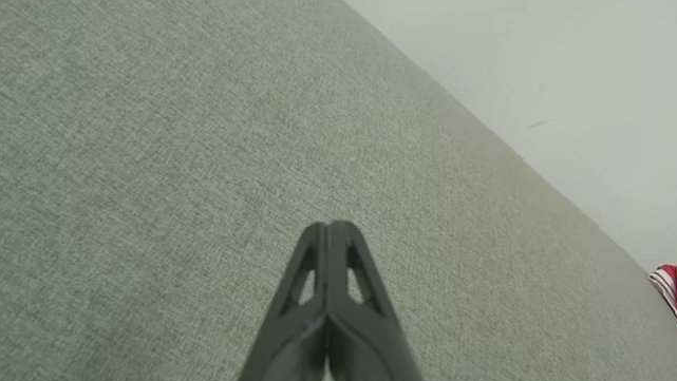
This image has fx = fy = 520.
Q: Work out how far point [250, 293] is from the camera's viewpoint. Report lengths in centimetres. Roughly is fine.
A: 17
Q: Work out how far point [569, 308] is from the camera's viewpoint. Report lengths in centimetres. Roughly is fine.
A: 31
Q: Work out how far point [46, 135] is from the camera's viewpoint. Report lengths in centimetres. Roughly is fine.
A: 15
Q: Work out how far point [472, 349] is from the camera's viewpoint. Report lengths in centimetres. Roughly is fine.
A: 23
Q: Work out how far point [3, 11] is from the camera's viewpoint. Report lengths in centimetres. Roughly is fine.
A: 17
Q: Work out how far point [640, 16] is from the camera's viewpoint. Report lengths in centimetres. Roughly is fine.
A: 54
